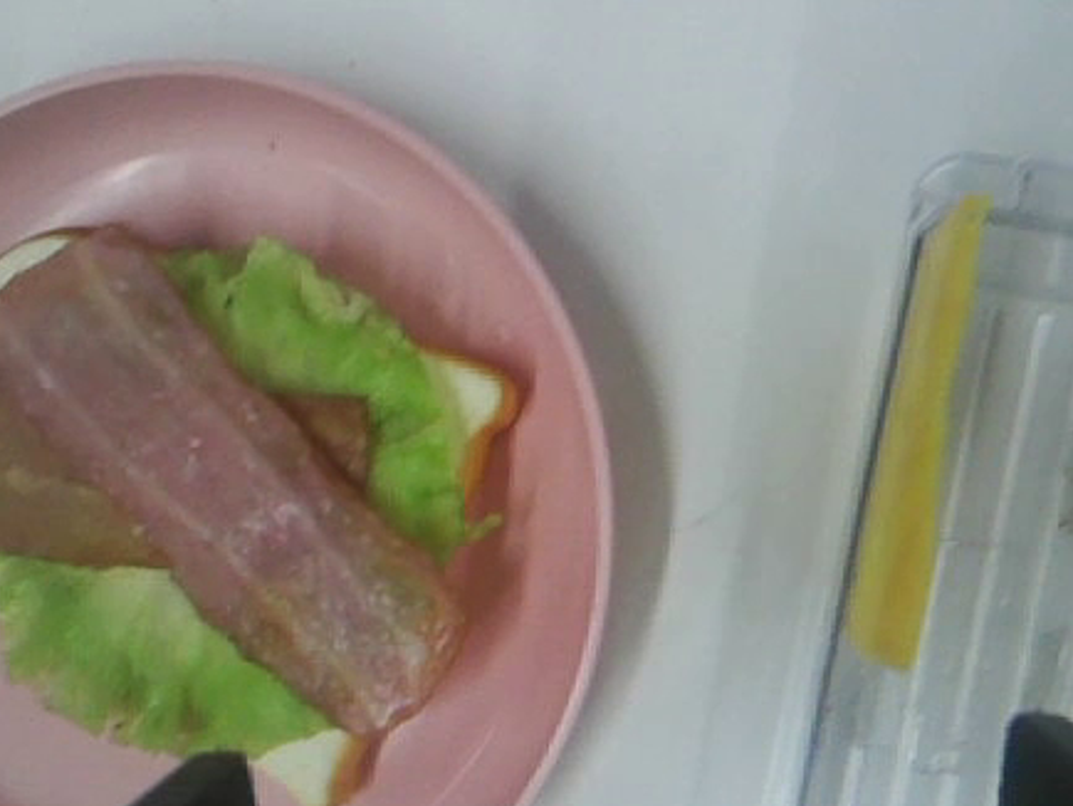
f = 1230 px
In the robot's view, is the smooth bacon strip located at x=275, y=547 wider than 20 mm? yes
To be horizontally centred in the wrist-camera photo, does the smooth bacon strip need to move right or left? right
